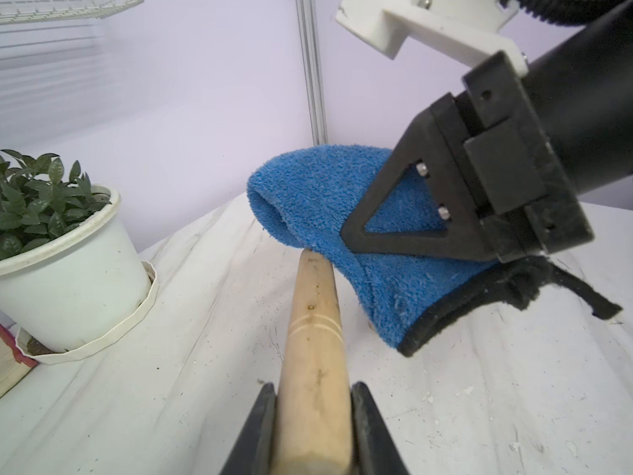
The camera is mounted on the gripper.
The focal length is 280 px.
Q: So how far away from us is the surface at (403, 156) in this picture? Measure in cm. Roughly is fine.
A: 13 centimetres
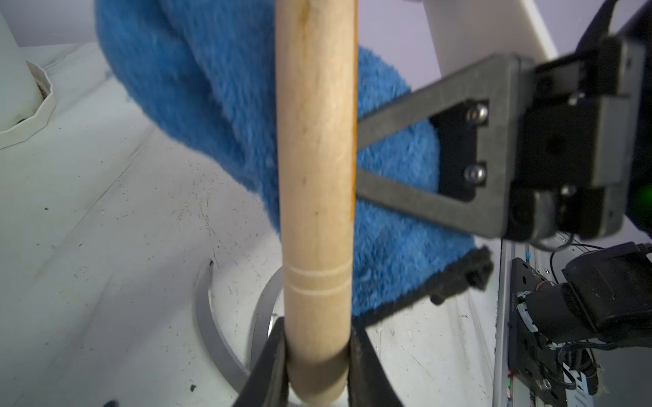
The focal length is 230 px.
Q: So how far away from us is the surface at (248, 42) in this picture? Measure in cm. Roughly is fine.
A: 7 centimetres
